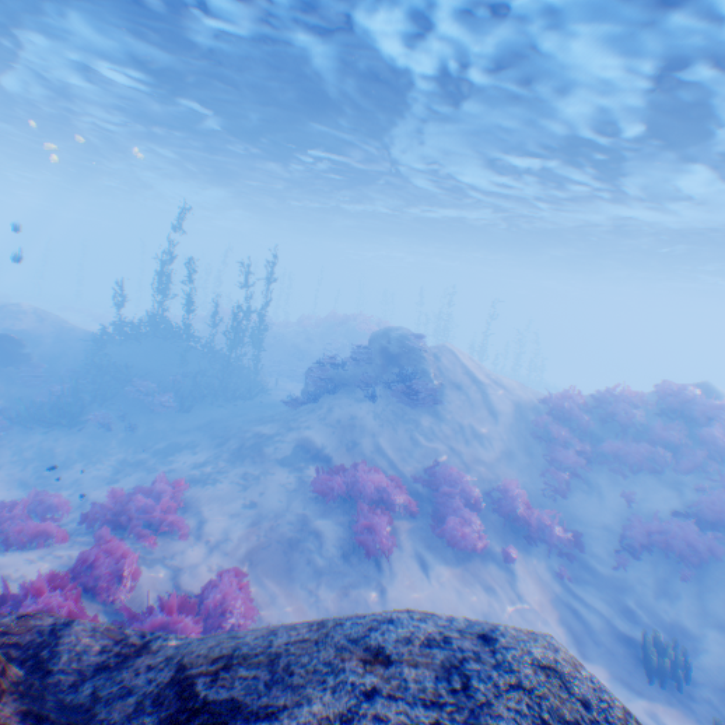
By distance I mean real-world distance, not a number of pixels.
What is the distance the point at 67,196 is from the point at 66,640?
66.4 m

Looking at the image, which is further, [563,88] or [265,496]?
[563,88]

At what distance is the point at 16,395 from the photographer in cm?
1773

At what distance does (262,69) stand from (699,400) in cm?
1845

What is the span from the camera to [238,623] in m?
7.68

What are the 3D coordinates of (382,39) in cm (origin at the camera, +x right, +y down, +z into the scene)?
(55, -884, 1168)

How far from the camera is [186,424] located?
17814 mm

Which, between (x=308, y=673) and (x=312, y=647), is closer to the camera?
(x=308, y=673)

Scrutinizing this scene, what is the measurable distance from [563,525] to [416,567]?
534cm

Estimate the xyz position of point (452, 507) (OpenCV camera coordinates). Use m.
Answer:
(2.31, 3.68, 11.94)

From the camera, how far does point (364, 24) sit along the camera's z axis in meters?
11.1

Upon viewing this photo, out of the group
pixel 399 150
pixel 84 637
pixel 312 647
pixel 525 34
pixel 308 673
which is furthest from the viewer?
pixel 399 150

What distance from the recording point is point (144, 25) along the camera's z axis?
12.6 meters

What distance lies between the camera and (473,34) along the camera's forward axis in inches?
430

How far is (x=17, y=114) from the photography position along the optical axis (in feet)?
76.0

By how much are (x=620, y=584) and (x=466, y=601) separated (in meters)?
4.74

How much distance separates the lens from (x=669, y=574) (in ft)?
38.9

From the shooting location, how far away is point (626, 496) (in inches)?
541

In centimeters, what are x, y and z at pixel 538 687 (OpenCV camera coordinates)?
(106, 196, 291)

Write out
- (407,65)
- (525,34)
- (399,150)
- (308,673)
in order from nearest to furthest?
(308,673), (525,34), (407,65), (399,150)

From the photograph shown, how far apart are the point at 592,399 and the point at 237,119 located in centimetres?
1867

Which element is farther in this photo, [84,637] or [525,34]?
[525,34]

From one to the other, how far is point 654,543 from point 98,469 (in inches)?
650
